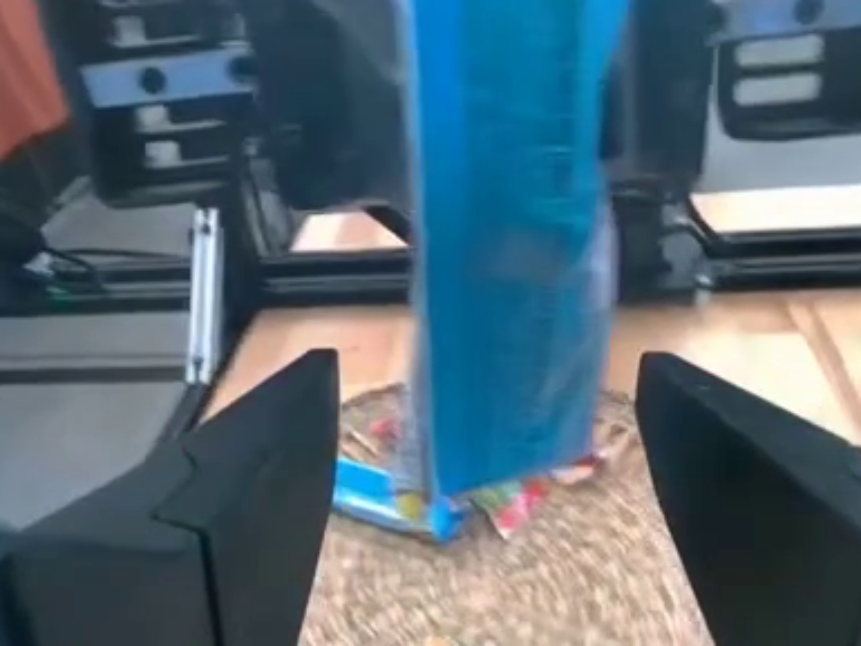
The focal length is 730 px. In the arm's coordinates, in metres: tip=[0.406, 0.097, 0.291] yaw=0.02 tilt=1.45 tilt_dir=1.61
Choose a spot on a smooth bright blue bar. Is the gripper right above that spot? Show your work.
Smooth bright blue bar: at (513, 184)
Going straight down, the gripper lands at: (498, 394)
Gap right in the image ≈ 0.005 m
Gap up in the image ≈ 0.001 m
Image right, in the arm's axes = (cos(yaw), sin(yaw)) = (cos(0.02), sin(0.02)) = (1.000, 0.020)
Image up, in the arm's axes = (-sin(yaw), cos(yaw)) = (-0.020, 1.000)
Move = gap right × image right + gap up × image up = 0.005 × (1.000, 0.020) + 0.001 × (-0.020, 1.000) = (0.005, 0.001) m
Goal = tip + move = (0.406, 0.097) + (0.005, 0.001) = (0.411, 0.098) m
Length of the move = √(0.005² + 0.001²) = 0.005 m
Lined up (within 0.02 m)? 0.005 < 0.02, so yes
